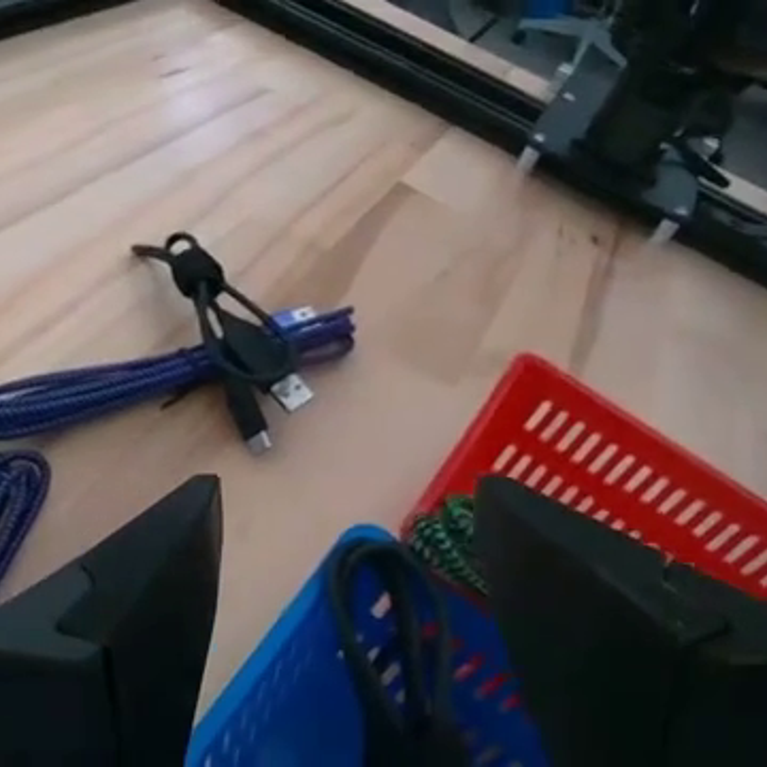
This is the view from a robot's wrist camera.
Prompt: Which horizontal direction does the blue basket at (282, 721) take toward the red basket at (552, 437) in this image, right or left?
Response: Right.

Prompt: vertically in the picture, does the red basket at (552, 437) go down or up to reach the blue basket at (282, 721)?
Response: Down.

